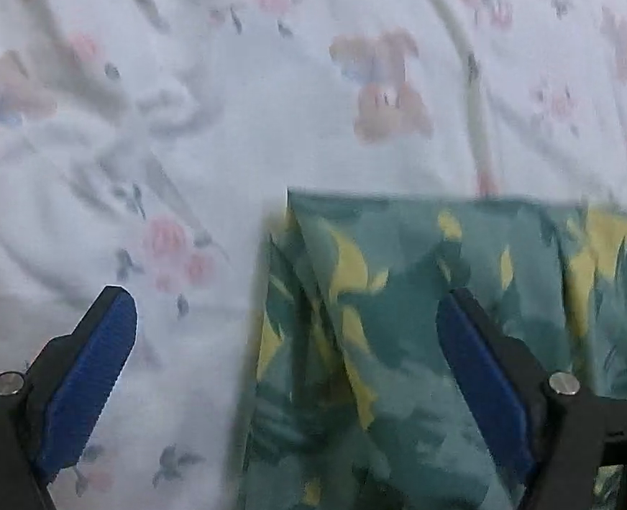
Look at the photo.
<question>Which is nearer to us in this shot, the white floral bedsheet at x=354, y=1 or the spot at pixel x=227, y=310?</question>
<answer>the spot at pixel x=227, y=310</answer>
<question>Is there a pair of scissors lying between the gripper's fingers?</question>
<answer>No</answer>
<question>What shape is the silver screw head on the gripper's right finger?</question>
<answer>Round</answer>
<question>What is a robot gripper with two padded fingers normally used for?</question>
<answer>It is used for grasping and holding objects.</answer>
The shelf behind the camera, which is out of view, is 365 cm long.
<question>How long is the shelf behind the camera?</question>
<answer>365 cm</answer>
